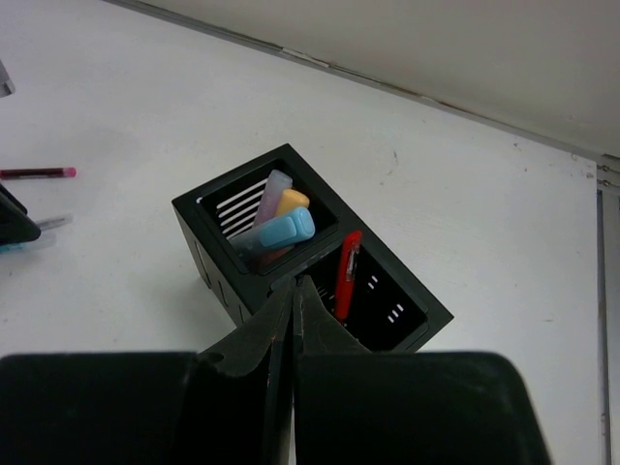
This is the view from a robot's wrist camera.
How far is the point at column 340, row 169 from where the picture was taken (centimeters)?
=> The camera is 47.8cm from the point at column 340, row 169.
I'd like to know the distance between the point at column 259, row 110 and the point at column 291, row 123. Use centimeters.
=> That's roughly 4.9cm.
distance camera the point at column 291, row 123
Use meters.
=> Roughly 0.513m from the viewpoint.
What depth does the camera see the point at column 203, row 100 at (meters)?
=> Roughly 0.523m.
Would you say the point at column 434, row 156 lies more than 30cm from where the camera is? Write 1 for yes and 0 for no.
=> 1
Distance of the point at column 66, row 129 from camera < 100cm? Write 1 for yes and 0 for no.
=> 1
